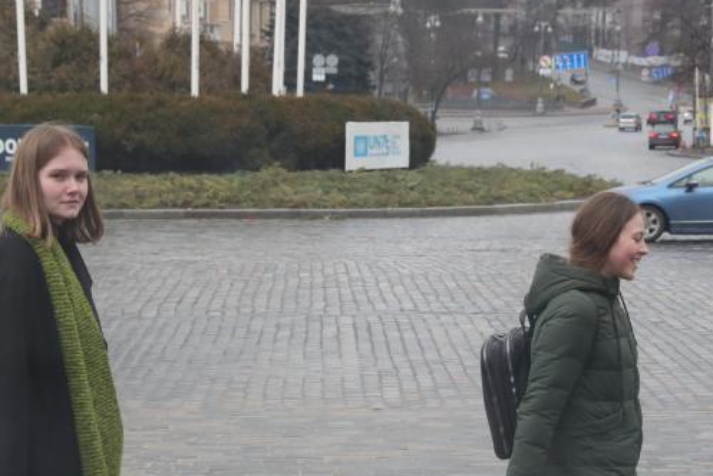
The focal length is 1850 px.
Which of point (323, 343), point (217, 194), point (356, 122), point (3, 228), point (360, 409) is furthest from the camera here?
point (356, 122)

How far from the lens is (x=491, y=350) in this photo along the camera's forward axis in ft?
16.7

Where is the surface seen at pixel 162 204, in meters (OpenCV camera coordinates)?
(-3.19, -0.55, 30.40)

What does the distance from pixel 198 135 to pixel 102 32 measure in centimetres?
416

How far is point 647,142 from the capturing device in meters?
78.2

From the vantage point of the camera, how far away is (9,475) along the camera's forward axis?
452 centimetres

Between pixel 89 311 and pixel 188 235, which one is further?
pixel 188 235

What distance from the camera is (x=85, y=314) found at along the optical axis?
4.73 m

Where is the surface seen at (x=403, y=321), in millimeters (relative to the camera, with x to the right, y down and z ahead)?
(407, 722, 15874)

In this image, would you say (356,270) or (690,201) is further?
(690,201)

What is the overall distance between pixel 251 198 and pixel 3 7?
39.9ft

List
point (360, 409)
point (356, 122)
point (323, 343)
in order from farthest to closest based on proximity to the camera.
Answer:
point (356, 122) > point (323, 343) > point (360, 409)

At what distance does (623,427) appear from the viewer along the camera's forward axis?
4.97m

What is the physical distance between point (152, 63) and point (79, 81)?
1.72 metres

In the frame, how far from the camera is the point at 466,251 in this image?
23409mm

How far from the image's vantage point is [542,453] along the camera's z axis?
486 centimetres

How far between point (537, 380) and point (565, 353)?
0.35 ft

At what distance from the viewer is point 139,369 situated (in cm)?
1284

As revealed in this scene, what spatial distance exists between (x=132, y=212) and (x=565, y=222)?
22.7 feet

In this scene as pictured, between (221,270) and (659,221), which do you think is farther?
(659,221)

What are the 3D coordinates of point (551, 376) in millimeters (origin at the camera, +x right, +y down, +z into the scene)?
(515, 366, 4876)

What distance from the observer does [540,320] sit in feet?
16.5

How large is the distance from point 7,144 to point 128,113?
8.72 feet
